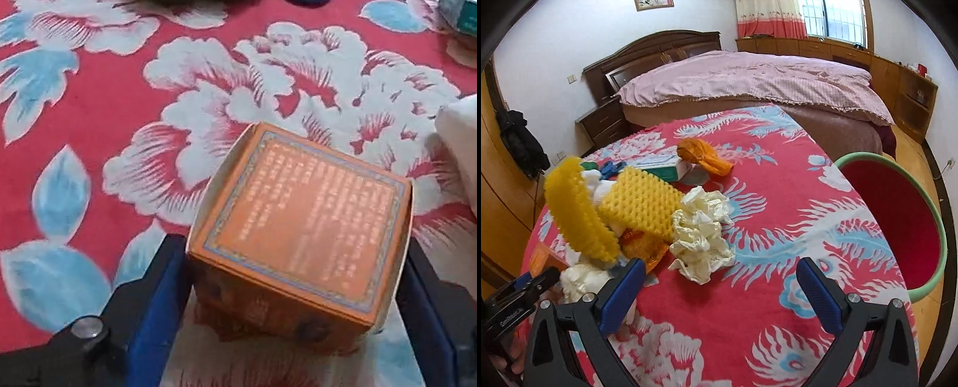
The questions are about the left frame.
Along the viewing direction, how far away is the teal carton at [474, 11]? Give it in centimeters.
Around 18.5 cm
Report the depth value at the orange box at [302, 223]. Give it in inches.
Around 4.0 in
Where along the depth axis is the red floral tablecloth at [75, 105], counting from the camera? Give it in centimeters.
Around 17.2 cm
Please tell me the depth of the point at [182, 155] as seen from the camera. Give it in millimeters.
Around 163 mm
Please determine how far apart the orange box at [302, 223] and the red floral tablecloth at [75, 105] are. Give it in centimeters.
Around 11.9 cm
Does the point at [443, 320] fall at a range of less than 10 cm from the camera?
Yes
